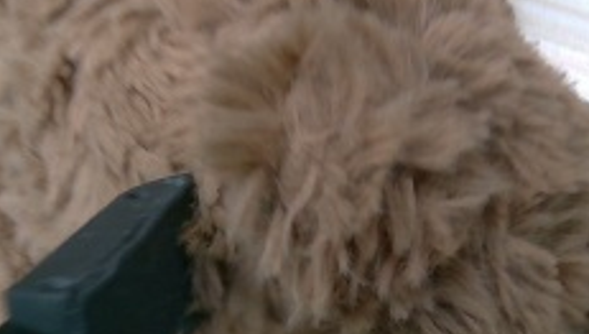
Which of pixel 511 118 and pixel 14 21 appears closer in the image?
pixel 511 118

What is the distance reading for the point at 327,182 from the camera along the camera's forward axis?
0.282ft

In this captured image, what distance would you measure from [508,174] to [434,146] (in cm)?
1.6

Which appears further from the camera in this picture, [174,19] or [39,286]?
[174,19]

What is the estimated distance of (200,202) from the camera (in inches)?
3.69

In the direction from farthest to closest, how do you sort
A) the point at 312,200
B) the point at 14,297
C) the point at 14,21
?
the point at 14,21
the point at 312,200
the point at 14,297

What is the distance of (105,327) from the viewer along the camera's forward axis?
70 mm

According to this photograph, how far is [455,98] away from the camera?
91 millimetres

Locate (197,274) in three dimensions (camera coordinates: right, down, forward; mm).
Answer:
(-16, 18, 94)

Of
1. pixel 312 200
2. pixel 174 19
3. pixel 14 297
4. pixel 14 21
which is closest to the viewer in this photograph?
pixel 14 297

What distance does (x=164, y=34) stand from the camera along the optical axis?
112mm

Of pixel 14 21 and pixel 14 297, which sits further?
pixel 14 21

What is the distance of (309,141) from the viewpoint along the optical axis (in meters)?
0.088

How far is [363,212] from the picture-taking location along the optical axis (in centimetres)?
8.5

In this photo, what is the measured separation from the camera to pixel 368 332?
0.295ft

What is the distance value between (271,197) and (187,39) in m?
0.038

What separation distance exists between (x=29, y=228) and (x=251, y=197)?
60 millimetres

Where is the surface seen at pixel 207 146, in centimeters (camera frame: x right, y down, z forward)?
(-1.3, -0.3, 9.1)

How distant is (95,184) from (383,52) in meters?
0.060

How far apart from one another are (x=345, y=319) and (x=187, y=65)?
5.4 cm

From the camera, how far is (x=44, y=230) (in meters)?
0.119

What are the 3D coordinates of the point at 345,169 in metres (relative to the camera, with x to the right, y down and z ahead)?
(0.008, 0.000, 0.086)

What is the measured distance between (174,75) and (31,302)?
2.04 inches
